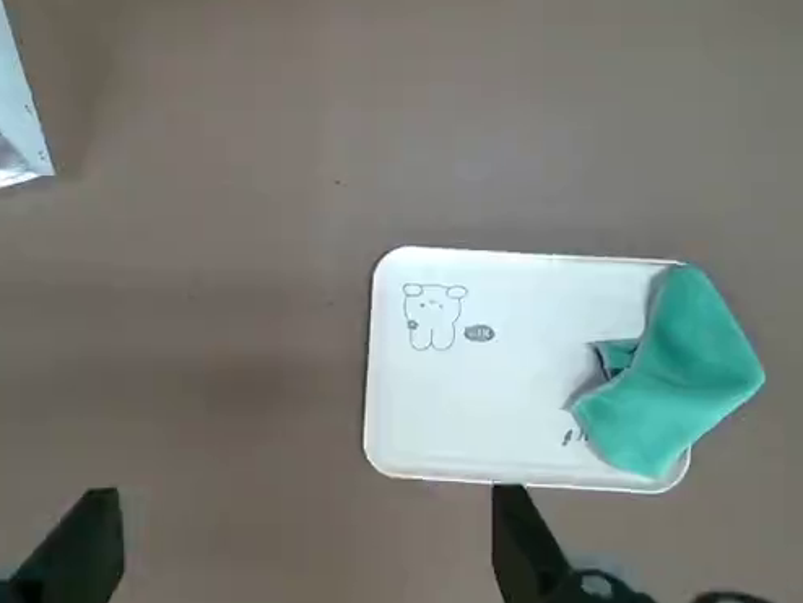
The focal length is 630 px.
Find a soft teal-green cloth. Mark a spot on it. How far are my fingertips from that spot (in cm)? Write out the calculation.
Where the fingertips would meet: at (312, 489), depth ≈ 15.6 cm
Soft teal-green cloth: at (678, 379), depth ≈ 55.6 cm
Forward = object depth - fingertip depth = 55.6 - 15.6 = 40.0 cm
Right of the fingertips ≈ 30.4 cm
Down from the fingertips ≈ 4.3 cm
Total distance = √(forward² + right² + down²) = √(40.0² + 30.4² + 4.3²) = 50.4 cm
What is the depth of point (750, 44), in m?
0.57
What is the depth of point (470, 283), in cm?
59.0
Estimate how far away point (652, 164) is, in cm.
57.8
